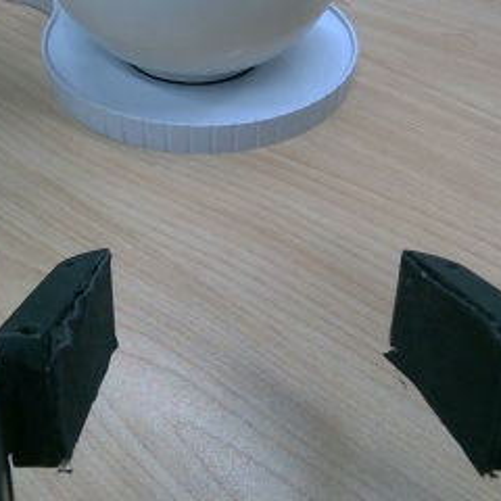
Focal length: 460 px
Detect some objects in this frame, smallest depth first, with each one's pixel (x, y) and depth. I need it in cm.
- white ceramic bowl: [178, 40]; 17.5 cm
- white round coaster: [293, 92]; 21.1 cm

